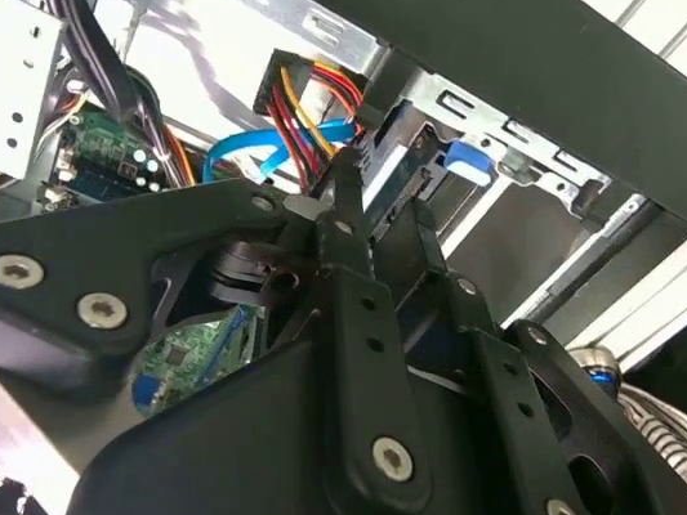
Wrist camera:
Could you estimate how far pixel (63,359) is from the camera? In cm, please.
Around 6.3 cm.

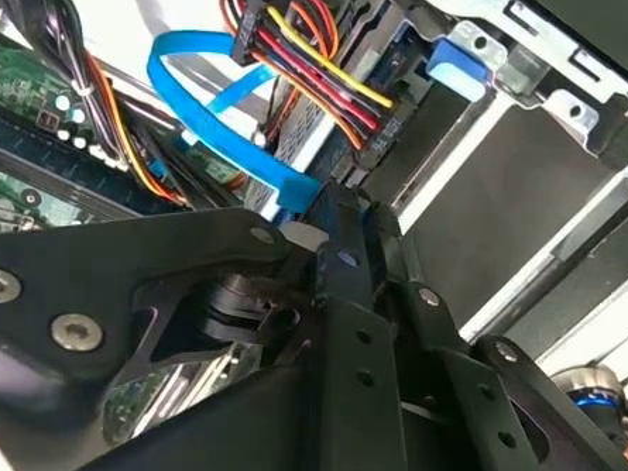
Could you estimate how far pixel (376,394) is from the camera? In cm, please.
Around 7.8 cm.

